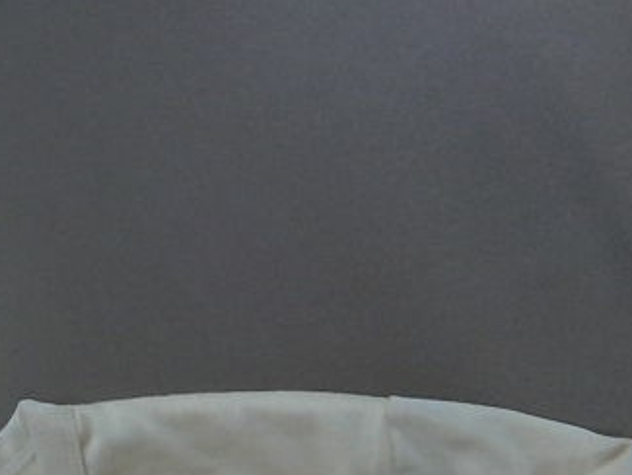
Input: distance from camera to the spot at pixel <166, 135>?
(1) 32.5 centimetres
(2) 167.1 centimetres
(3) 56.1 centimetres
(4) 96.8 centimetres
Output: (1)
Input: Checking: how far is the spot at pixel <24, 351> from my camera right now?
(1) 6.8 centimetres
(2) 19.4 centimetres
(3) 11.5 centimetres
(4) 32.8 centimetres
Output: (4)
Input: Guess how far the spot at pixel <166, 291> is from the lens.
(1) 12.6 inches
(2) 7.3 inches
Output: (1)
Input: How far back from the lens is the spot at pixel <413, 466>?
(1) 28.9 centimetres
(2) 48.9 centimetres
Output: (1)
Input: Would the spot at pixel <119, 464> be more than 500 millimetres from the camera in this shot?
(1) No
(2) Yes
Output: (1)
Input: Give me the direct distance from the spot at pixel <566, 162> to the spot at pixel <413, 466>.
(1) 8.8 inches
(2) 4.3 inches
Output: (2)
